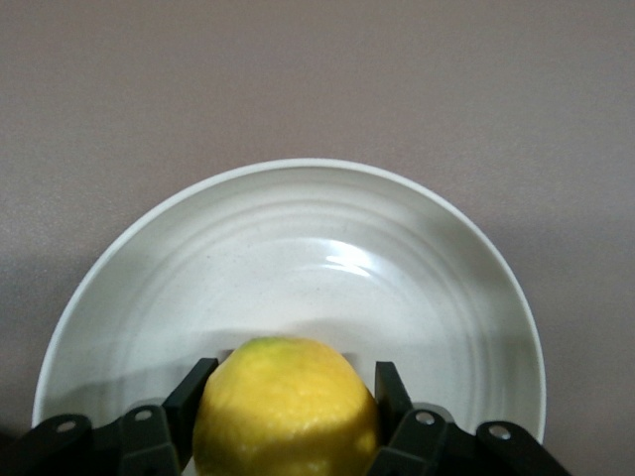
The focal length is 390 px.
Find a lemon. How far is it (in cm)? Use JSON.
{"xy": [288, 409], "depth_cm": 11.5}
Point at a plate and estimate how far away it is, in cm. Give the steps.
Location: (340, 253)
Edges: (77, 288), (526, 301)
Span in the image = sqrt((526 - 77)^2 + (301 - 288)^2) = 449 px
Physical span: about 17.5 cm
Distance from the camera = focal length * physical span / span in the image = 390 * 17.5 / 449 = 15.2 cm
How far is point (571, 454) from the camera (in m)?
0.193
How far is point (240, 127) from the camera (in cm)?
16.7
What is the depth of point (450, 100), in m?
0.185
